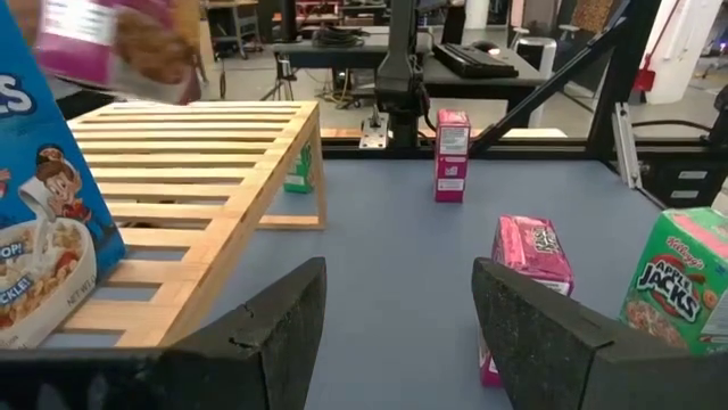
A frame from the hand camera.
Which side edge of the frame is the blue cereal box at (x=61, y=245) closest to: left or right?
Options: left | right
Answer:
left
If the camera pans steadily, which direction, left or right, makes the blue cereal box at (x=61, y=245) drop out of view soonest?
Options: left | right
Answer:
right
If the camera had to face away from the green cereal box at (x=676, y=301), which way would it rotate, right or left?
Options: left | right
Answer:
left
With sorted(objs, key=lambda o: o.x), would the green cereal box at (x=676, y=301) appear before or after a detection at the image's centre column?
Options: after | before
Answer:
after
